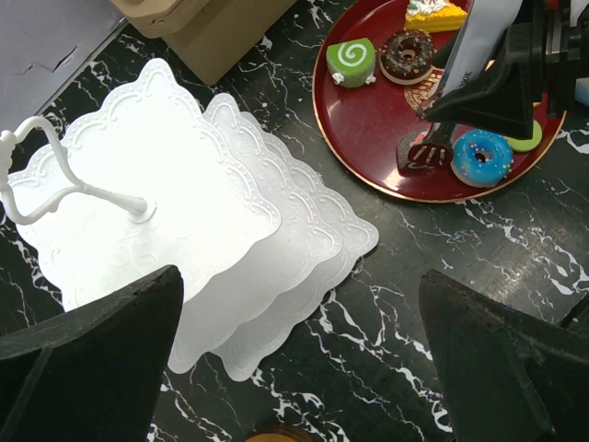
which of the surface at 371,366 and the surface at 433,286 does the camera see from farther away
the surface at 371,366
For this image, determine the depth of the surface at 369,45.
488mm
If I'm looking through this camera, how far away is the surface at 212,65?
513mm
